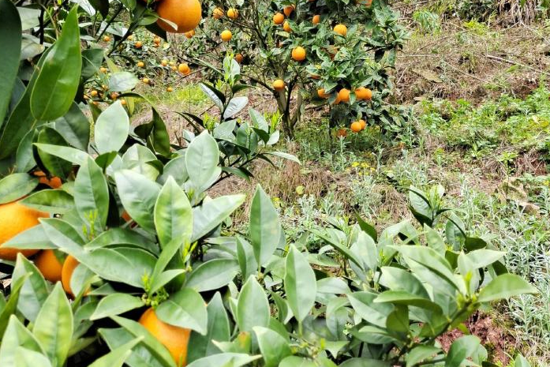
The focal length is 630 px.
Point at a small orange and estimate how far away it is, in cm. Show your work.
Position in the image: (167, 335)
Edges: (144, 312), (185, 361)
Span in pixels = sqrt((185 - 144)**2 + (361 - 312)**2) = 64 px
Real span ~ 4.8 cm
Depth = focal length * real span / span in pixels = 630 * 4.8 / 64 = 47.2 cm
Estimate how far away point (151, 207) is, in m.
0.517
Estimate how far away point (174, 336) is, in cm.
46.6
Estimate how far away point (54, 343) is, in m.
0.425
